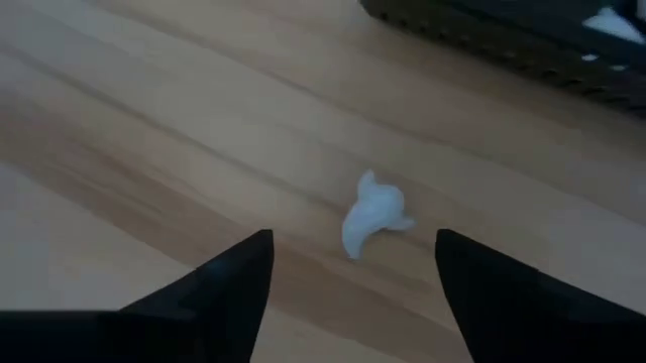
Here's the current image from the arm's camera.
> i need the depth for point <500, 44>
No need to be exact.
around 0.11 m
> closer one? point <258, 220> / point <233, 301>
point <233, 301>
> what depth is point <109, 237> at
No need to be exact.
around 0.15 m
